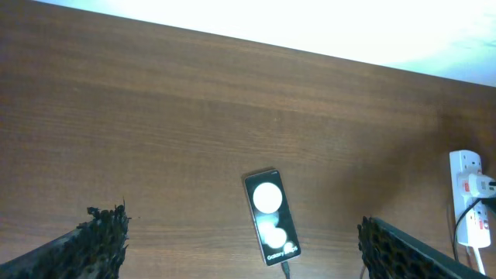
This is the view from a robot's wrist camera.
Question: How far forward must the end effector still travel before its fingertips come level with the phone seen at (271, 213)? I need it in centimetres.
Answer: 29

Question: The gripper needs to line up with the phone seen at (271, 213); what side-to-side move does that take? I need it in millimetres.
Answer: 43 to the right

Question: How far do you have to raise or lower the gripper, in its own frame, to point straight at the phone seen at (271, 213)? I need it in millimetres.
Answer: 259 down

